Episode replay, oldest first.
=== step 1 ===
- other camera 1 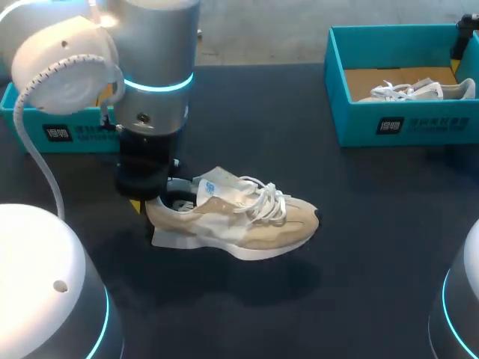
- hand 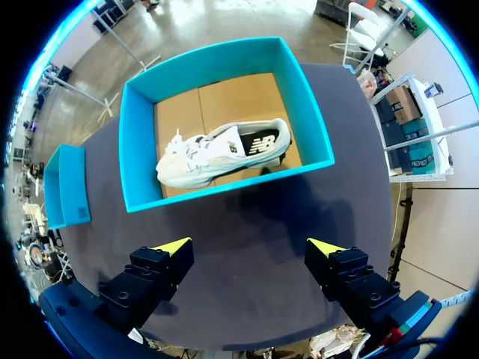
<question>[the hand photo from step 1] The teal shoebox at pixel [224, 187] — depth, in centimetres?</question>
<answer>22.2 cm</answer>
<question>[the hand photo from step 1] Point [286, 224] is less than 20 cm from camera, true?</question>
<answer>no</answer>
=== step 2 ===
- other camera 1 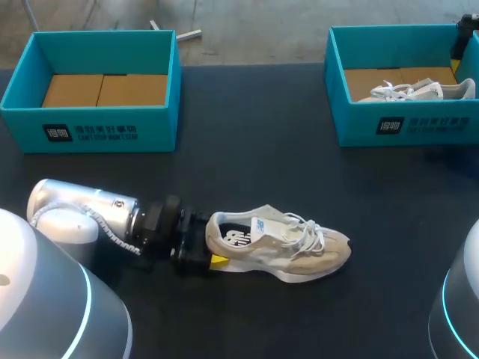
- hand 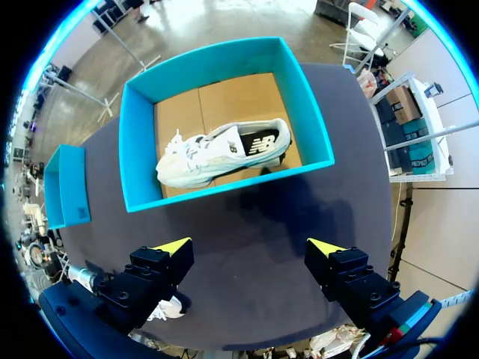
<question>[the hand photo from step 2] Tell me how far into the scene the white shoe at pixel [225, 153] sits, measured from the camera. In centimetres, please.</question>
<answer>25.2 cm</answer>
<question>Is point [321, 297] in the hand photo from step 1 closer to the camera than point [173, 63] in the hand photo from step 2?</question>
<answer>no</answer>
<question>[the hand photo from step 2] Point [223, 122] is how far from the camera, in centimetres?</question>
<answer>35.9 cm</answer>
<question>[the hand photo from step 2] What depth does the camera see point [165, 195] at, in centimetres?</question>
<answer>35.6 cm</answer>
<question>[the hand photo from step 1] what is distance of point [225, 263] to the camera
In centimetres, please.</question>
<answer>36.2 cm</answer>
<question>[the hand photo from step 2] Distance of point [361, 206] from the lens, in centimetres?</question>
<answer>36.4 cm</answer>
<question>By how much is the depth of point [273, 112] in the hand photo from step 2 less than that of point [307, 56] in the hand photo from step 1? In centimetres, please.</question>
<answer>78.0 cm</answer>
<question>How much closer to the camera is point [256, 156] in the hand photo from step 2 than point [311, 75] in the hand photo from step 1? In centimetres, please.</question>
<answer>9.6 cm</answer>
